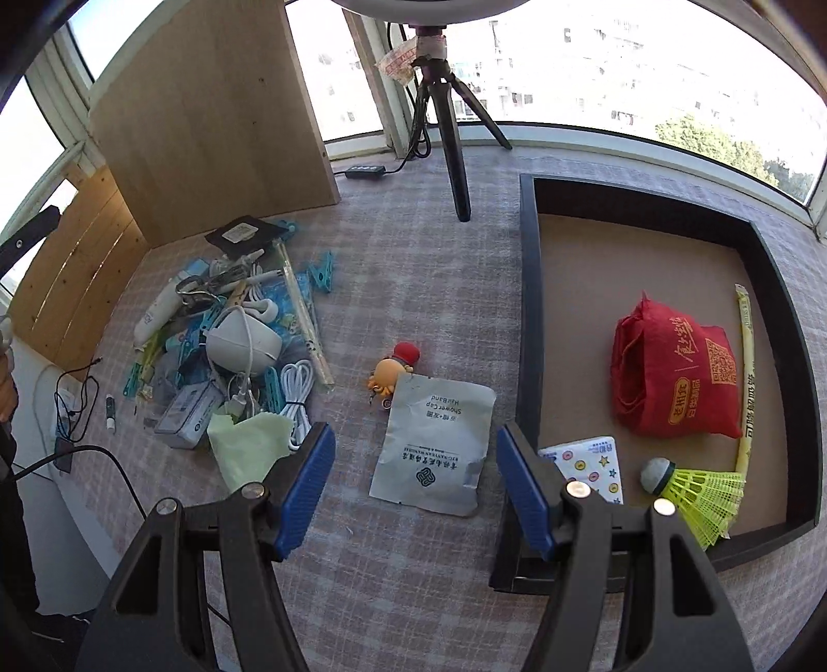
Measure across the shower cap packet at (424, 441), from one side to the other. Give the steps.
Physical span ≈ 7.4 cm
Edge pixels: (385, 434), (486, 454)
Apparent span = √((486 − 385)² + (454 − 434)²) = 103 px
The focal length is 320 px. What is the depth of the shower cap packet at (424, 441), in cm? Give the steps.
Distance from the camera = focal length × physical span / apparent span = 320 × 7.4 / 103 = 23.0 cm
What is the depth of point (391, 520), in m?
0.20
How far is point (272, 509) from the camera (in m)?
0.07
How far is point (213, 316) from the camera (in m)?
0.29
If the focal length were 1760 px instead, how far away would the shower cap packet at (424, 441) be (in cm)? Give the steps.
Distance from the camera = focal length × physical span / apparent span = 1760 × 7.4 / 103 = 126.4 cm
